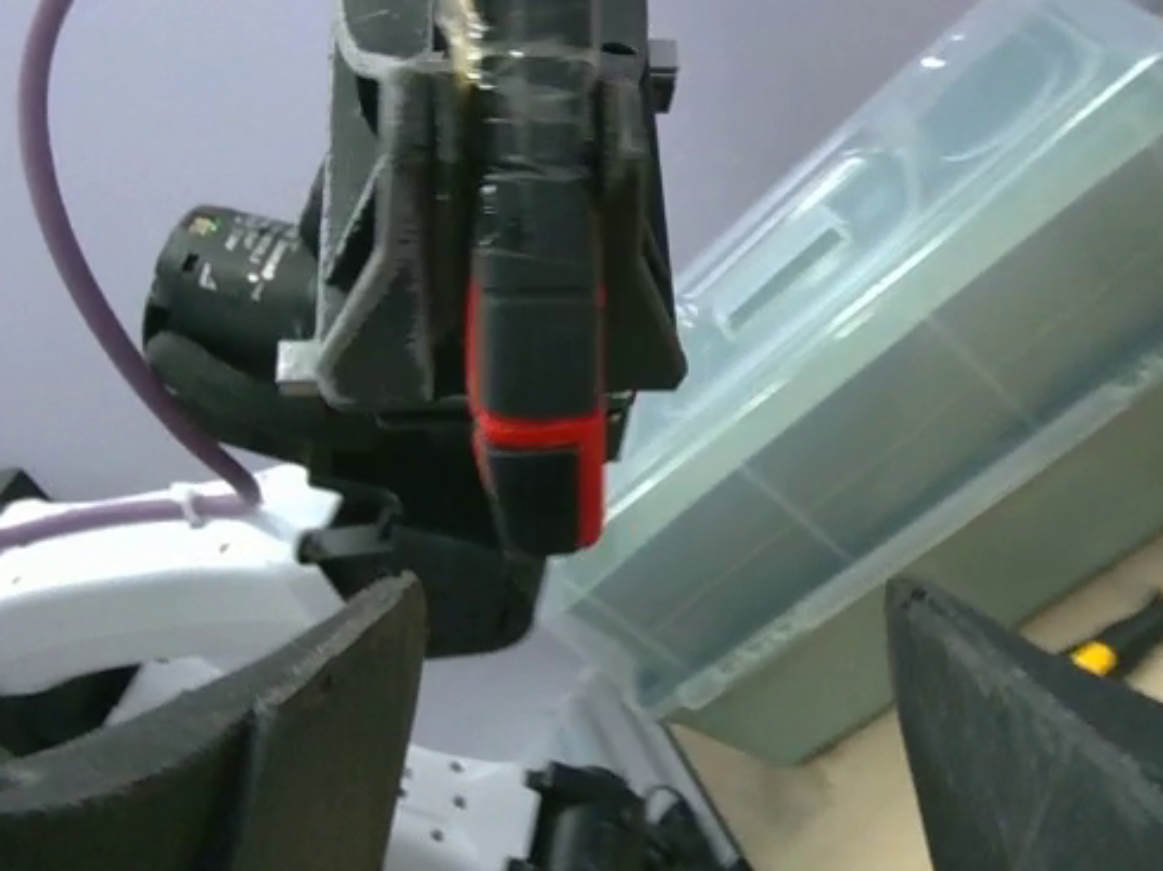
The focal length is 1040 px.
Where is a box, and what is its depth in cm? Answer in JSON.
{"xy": [1038, 312], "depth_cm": 44.0}
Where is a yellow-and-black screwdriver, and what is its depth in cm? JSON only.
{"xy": [1121, 644], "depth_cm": 47.6}
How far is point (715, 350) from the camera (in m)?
0.53
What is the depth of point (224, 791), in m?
0.08
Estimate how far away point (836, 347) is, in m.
0.46
